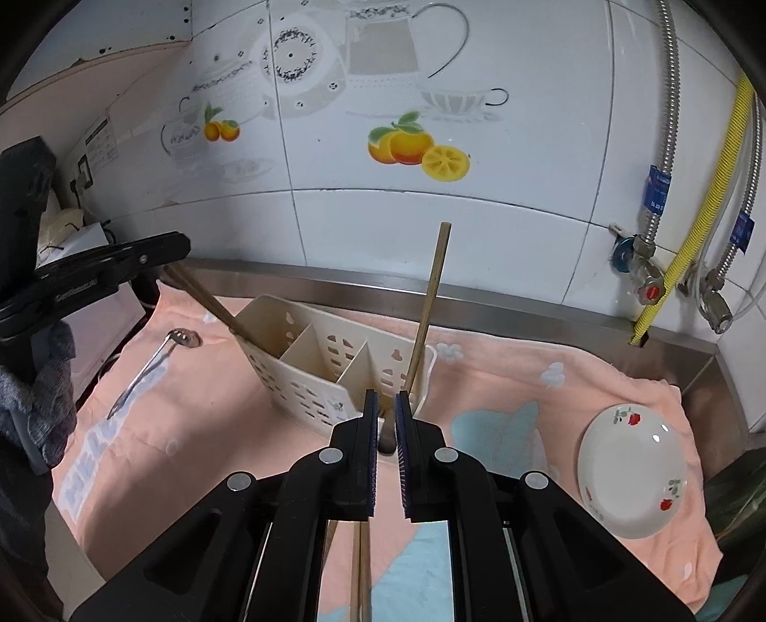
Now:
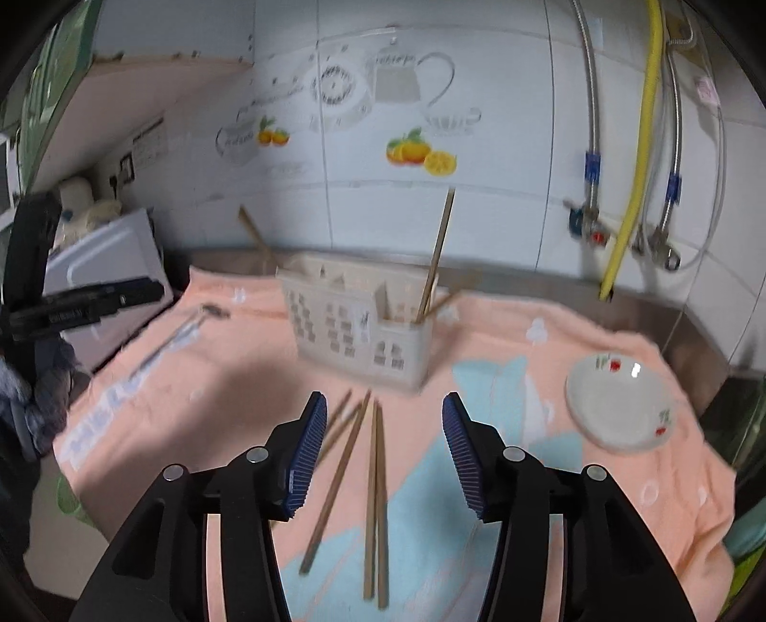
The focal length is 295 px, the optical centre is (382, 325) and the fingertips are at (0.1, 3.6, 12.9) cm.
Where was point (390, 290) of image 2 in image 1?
[374, 352]
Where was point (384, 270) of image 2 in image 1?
[366, 326]
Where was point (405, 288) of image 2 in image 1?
[392, 351]
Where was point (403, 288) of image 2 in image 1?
[389, 351]
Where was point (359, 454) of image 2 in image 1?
[342, 534]
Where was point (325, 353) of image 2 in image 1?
[300, 413]
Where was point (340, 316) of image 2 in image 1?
[309, 395]
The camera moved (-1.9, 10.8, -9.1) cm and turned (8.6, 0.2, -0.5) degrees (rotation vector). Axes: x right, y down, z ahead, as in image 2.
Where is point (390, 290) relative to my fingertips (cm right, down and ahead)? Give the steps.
In image 1: (374, 352)
Lens distortion: small
Corrected for the turn = (374, 352) rotated by (-8.6, -0.2, 0.5) degrees = (372, 398)
Parallax in y = 398 - 290 = 108 px
Pixels from centre = 398 - 325 = 73 px
Depth = (focal length * move down - pixels from centre * move ahead) / parallax = (295 * 10.8 - 73 * (-9.1)) / 108 = (3186 - (-664.3)) / 108 = 3850.3 / 108 = 35.7 cm
Right of the camera = (x - centre x) * depth / focal length = (390 - 382) * 35.7 / 295 = 1.0 cm
Down from the camera = (y - centre y) * depth / focal length = (290 - 325) * 35.7 / 295 = -4.2 cm
Offset = (right, down, depth) - fingertips = (1.0, -4.2, 35.7) - (0.1, 3.6, 12.9) = (0.9, -7.8, 22.8) cm
Would closing now pinch that exact spot? no
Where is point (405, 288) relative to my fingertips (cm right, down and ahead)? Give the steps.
In image 1: (392, 351)
Lens distortion: small
Corrected for the turn = (392, 351) rotated by (-8.6, -0.2, 0.5) degrees = (391, 397)
Parallax in y = 397 - 288 = 109 px
Pixels from centre = 397 - 325 = 72 px
Depth = (focal length * move down - pixels from centre * move ahead) / parallax = (295 * 10.8 - 72 * (-9.1)) / 109 = (3186 - (-655.2)) / 109 = 3841.2 / 109 = 35.2 cm
Right of the camera = (x - centre x) * depth / focal length = (405 - 382) * 35.2 / 295 = 2.7 cm
Down from the camera = (y - centre y) * depth / focal length = (288 - 325) * 35.2 / 295 = -4.4 cm
Offset = (right, down, depth) - fingertips = (2.7, -4.4, 35.2) - (0.1, 3.6, 12.9) = (2.6, -8.0, 22.3) cm
Would closing now pinch that exact spot? no
